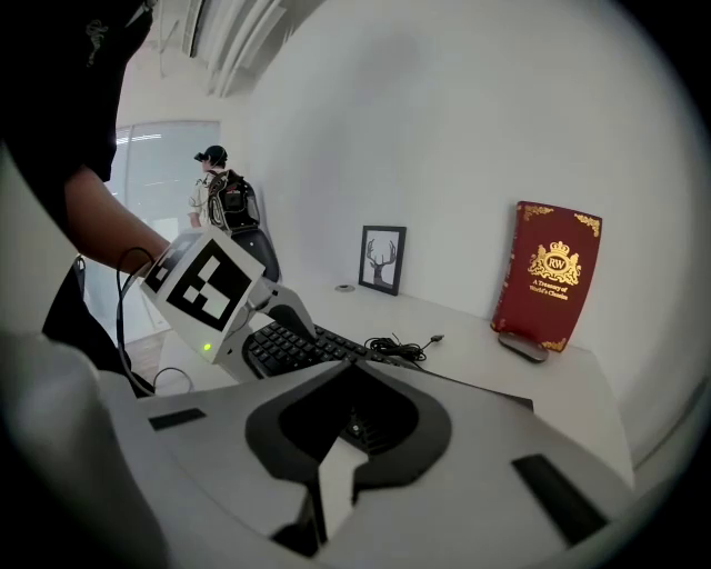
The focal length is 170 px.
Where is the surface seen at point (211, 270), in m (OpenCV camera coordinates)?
(-0.109, -0.007, 0.105)

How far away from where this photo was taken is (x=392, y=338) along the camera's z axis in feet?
1.03

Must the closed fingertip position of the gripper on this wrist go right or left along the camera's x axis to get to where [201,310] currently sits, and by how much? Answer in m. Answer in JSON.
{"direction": "left", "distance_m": 0.107}

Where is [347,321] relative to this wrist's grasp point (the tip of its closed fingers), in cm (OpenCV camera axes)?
(-1.1, 4.1, 26.7)

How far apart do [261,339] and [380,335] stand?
0.737 ft

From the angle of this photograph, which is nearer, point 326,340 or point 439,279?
point 326,340

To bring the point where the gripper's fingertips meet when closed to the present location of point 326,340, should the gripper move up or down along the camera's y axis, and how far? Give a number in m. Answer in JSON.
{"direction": "down", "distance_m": 0.053}

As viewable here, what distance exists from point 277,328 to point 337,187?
0.53 metres

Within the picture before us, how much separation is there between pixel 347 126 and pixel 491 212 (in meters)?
0.54

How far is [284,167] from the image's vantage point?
77.8 centimetres

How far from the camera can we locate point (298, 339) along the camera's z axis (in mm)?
277

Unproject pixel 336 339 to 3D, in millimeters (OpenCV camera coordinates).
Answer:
(-33, 104, 284)

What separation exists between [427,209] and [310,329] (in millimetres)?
398

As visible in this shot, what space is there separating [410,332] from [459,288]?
192 millimetres

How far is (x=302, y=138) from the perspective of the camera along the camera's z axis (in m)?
0.63

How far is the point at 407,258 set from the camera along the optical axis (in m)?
0.48

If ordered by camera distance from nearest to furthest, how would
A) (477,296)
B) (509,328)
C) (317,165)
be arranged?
1. (509,328)
2. (477,296)
3. (317,165)

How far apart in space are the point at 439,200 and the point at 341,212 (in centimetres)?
35.1

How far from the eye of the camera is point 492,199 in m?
0.29

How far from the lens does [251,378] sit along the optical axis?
15.1 centimetres

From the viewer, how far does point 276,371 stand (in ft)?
0.70

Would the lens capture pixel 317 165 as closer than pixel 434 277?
No

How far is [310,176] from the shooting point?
663mm

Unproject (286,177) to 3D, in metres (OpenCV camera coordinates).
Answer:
(-0.373, -0.558, 0.790)

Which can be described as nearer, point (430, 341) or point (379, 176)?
point (430, 341)

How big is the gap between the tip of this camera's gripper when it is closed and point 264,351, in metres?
0.21

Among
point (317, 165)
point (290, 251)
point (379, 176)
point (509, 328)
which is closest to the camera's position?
point (509, 328)
